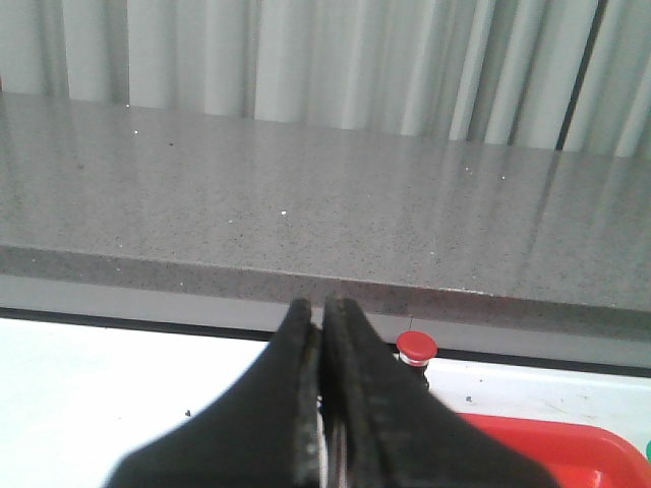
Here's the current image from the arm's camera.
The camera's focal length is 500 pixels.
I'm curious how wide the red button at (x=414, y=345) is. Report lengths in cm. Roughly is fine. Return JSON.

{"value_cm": 4}

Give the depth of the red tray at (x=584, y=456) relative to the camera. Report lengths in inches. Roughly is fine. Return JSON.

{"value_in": 18}

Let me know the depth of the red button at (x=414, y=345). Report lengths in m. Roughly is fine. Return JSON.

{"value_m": 0.48}

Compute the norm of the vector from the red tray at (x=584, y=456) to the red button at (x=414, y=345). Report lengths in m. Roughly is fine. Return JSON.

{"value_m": 0.18}

